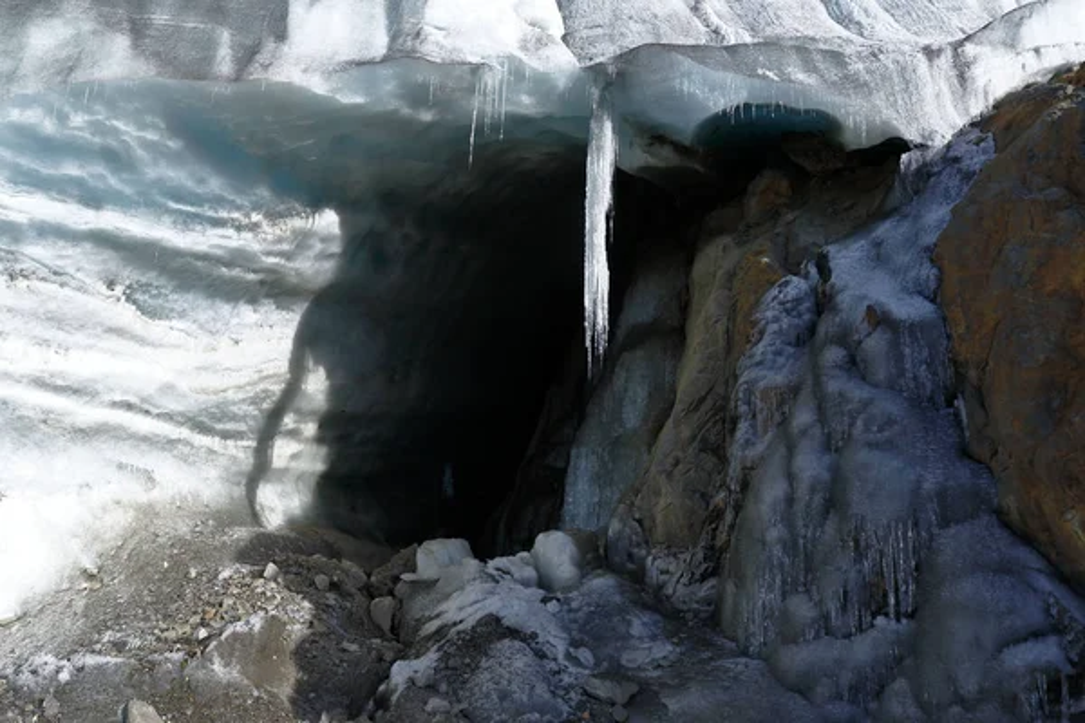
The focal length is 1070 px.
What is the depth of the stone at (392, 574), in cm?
617.8
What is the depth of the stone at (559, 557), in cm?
560.2
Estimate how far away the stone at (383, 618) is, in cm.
563.7
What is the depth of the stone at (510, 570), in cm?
563.7
